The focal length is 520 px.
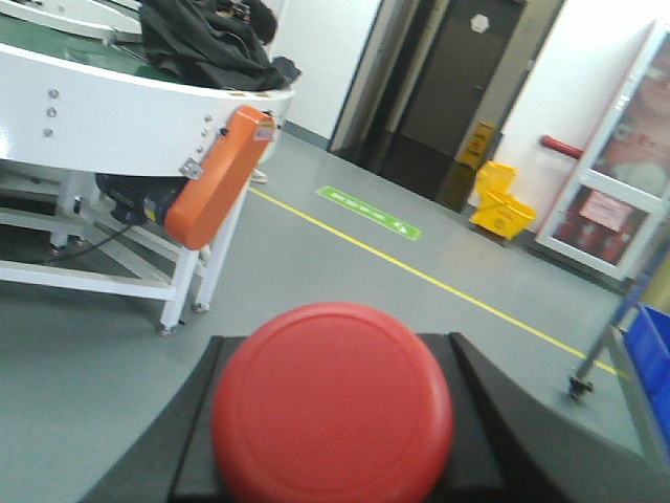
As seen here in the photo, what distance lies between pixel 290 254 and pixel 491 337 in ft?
3.64

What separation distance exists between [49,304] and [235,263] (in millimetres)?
822

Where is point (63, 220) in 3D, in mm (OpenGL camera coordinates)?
(-945, 58, -1825)

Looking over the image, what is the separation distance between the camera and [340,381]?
0.262 ft

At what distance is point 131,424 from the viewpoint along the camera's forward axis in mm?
1402

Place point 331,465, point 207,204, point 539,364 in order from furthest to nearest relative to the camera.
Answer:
point 539,364, point 207,204, point 331,465

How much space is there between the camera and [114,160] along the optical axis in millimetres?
1270

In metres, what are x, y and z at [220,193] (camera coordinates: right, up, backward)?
(-0.317, 0.122, -1.452)

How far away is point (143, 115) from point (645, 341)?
6.276 ft

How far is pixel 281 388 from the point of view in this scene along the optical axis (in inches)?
3.13

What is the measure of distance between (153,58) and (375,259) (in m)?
1.74

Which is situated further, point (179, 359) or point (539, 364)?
point (539, 364)

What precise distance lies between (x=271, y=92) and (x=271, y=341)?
173.5cm

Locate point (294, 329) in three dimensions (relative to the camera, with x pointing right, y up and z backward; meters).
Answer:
(-0.006, -0.016, -0.087)

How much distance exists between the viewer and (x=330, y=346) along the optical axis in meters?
0.08

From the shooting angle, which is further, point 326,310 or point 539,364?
point 539,364

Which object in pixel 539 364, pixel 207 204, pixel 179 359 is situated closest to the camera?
pixel 207 204

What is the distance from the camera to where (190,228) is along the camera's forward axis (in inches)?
55.47

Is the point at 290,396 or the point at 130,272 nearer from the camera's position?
the point at 290,396

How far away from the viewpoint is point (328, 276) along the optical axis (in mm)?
2578

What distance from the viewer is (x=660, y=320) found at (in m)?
2.11

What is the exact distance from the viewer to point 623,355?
202.3cm

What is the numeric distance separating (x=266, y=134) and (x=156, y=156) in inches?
12.76
